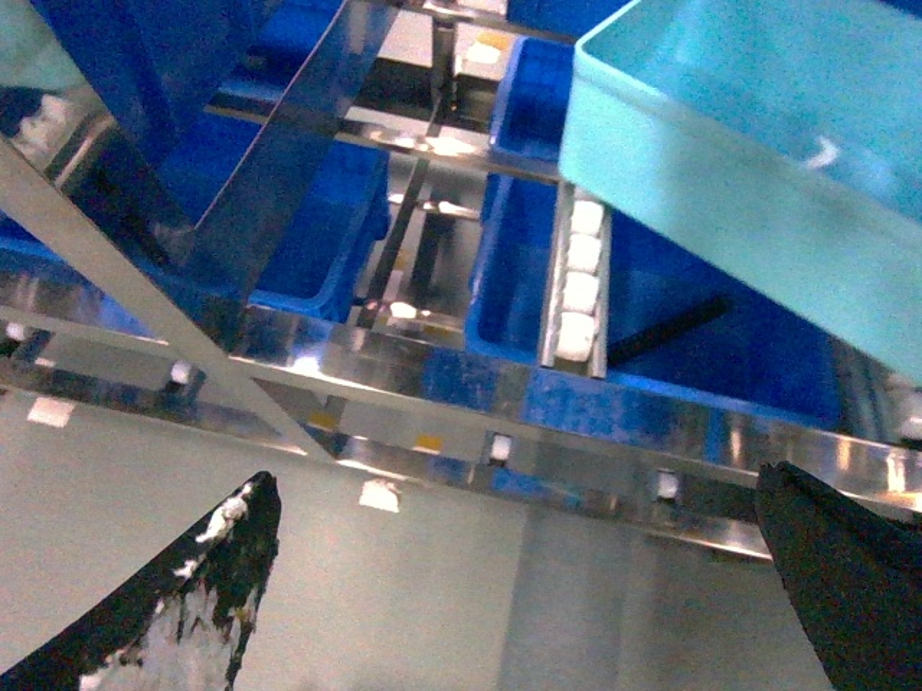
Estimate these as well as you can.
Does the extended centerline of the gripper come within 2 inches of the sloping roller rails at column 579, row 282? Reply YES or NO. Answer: NO
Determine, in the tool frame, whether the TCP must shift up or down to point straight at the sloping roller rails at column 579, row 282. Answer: The gripper should go down.
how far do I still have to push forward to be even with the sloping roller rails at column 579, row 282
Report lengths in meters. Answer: Still 0.297 meters.
